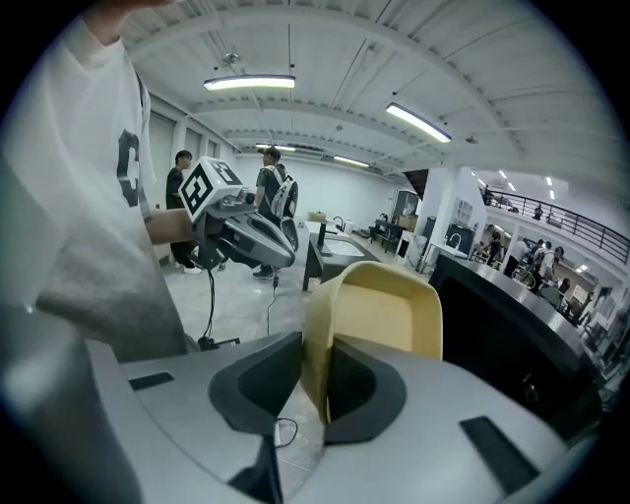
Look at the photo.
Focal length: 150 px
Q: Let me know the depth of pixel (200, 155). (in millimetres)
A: The depth is 2663 mm.
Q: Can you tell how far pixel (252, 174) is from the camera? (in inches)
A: Looks like 174.3 in.
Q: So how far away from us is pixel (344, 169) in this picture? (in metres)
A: The camera is 4.800 m from pixel (344, 169).
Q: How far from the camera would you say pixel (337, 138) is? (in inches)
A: Roughly 133.5 in from the viewpoint.
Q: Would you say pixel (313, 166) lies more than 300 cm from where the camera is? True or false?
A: true
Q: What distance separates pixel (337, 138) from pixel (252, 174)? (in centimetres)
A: 290.9 cm
